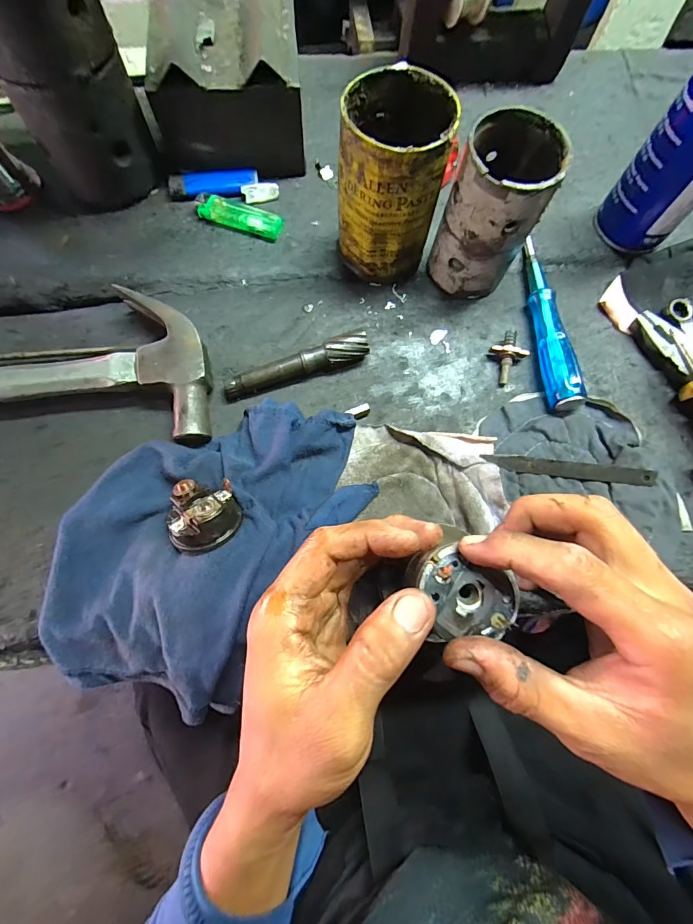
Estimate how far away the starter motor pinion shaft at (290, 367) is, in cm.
31.3
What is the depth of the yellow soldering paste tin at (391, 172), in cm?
30.4
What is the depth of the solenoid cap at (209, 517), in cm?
26.0
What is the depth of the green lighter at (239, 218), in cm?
35.4
